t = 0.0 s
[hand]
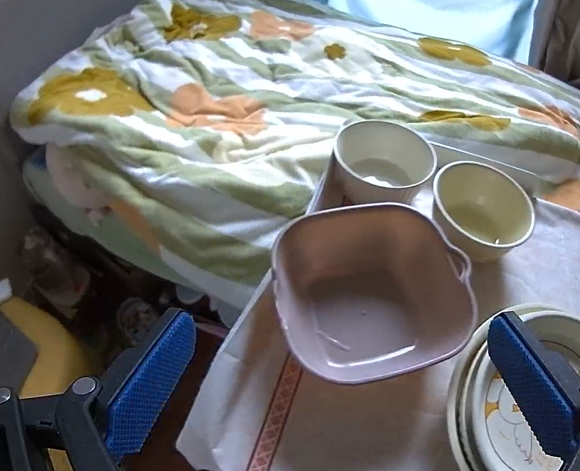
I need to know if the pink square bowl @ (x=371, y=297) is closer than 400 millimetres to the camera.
Yes.
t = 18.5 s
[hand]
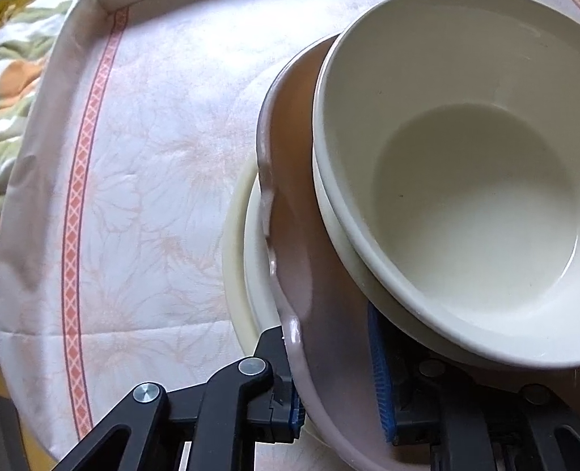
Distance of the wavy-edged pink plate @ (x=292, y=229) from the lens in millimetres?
93
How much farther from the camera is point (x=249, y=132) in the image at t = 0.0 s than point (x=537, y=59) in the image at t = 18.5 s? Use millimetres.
641
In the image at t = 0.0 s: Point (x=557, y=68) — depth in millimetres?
1032
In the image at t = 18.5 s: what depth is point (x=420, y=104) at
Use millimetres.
114
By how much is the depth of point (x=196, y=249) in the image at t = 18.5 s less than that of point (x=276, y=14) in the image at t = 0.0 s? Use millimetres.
945
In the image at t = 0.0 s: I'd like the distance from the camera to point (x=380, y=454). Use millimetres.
230
